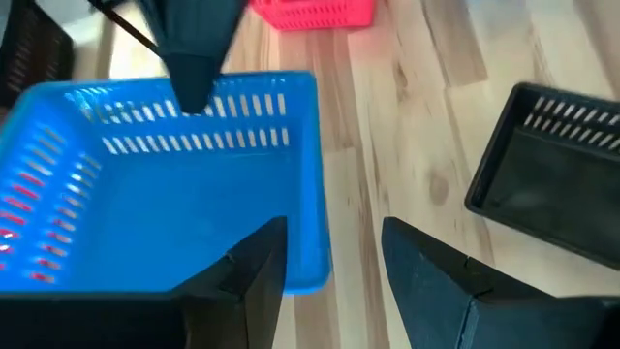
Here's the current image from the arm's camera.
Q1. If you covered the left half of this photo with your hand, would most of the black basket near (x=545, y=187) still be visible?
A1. yes

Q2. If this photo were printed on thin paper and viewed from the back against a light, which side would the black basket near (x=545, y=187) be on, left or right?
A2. left

